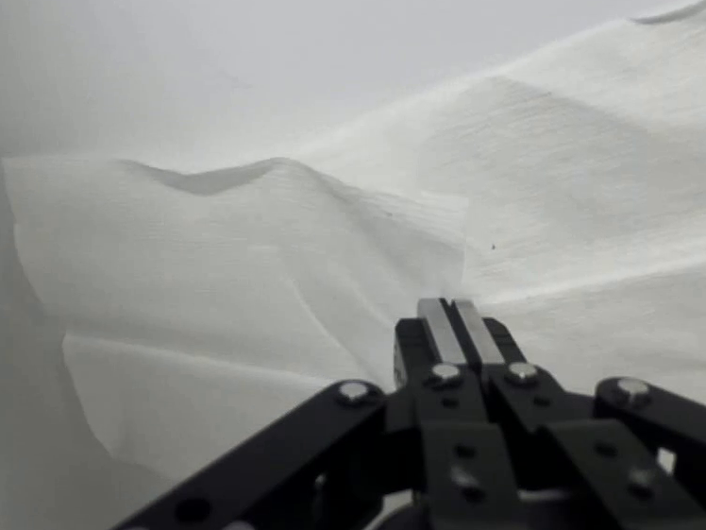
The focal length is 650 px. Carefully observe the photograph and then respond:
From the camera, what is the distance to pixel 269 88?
0.21 metres

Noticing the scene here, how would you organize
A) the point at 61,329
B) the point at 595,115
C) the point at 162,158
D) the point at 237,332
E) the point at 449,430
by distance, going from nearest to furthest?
1. the point at 449,430
2. the point at 595,115
3. the point at 162,158
4. the point at 237,332
5. the point at 61,329

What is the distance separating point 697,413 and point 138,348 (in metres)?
0.22

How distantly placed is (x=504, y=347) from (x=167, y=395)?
0.18m

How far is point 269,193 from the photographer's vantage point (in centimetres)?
22.6

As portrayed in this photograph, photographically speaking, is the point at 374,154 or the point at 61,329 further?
the point at 61,329

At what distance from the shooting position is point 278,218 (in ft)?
0.75

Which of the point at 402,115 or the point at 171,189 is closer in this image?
the point at 402,115

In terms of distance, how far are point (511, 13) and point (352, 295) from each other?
10.5 centimetres

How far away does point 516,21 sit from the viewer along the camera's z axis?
184 millimetres

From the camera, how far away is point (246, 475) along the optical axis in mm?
96

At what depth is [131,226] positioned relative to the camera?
24.9cm

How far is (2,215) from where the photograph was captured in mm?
263

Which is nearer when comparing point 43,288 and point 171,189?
point 171,189

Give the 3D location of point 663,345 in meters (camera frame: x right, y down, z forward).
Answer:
(0.100, 0.026, 0.214)

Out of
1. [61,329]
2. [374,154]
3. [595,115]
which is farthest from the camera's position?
[61,329]

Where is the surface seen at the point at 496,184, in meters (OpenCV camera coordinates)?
(0.045, -0.025, 0.205)

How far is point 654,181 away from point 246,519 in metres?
0.16

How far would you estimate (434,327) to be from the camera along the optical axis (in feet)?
0.50

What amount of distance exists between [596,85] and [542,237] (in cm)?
4.9

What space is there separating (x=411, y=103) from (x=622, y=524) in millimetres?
145

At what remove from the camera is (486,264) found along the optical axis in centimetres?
21.6

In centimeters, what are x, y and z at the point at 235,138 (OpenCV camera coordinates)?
(-4.1, -4.4, 22.2)
